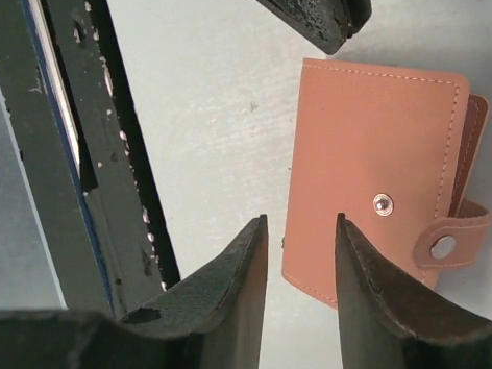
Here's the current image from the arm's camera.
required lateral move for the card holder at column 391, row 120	right
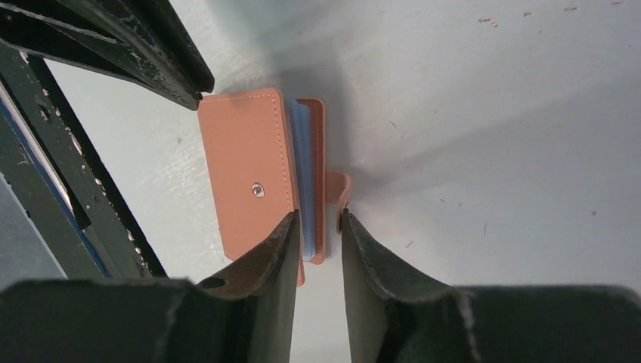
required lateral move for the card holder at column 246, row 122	left
